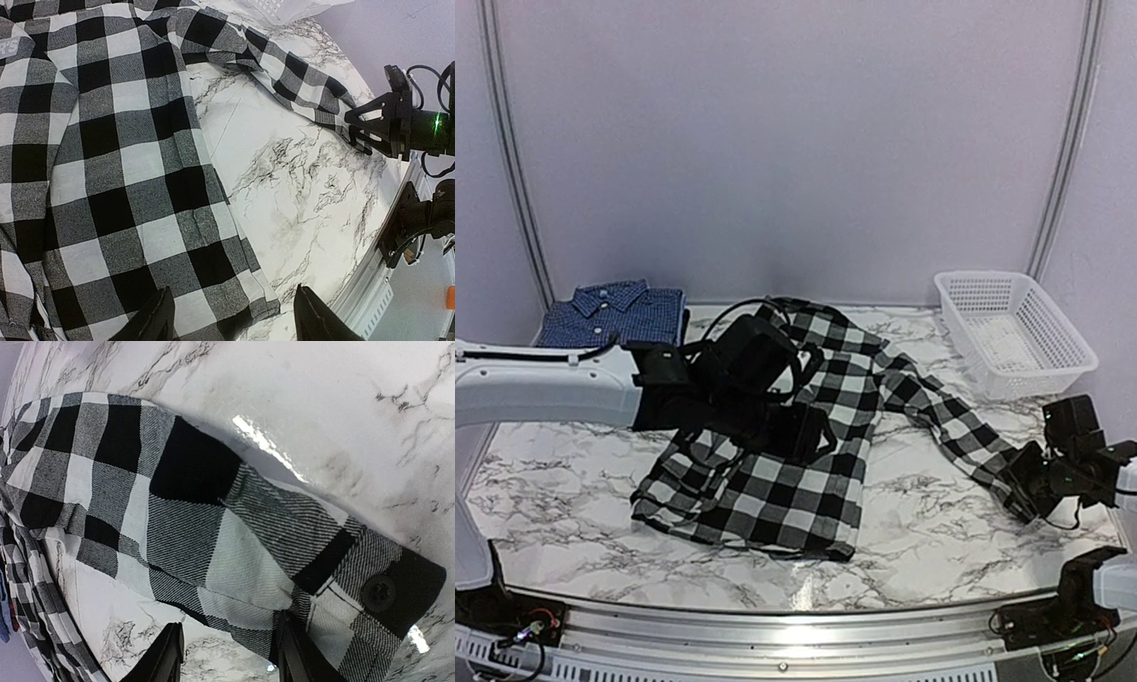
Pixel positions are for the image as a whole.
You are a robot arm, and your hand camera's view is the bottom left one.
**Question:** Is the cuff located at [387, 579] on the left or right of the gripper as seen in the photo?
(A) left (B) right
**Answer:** B

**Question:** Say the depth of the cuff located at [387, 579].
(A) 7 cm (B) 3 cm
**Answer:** A

